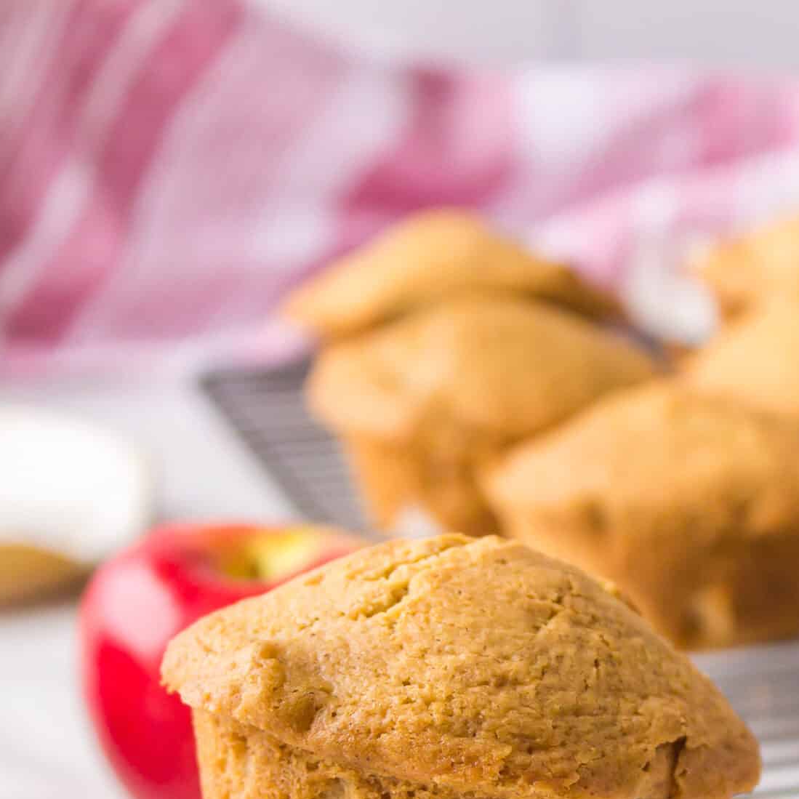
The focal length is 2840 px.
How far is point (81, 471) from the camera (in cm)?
68.7
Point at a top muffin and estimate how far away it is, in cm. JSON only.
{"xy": [472, 677], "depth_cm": 32.6}
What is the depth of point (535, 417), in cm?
61.9
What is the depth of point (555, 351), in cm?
64.4
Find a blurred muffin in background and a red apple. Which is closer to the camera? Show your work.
Blurred muffin in background: pixel (692, 510), depth ≈ 55.3 cm
Red apple: pixel (149, 626), depth ≈ 48.9 cm
Comparison: 48.9 < 55.3
Closer: red apple
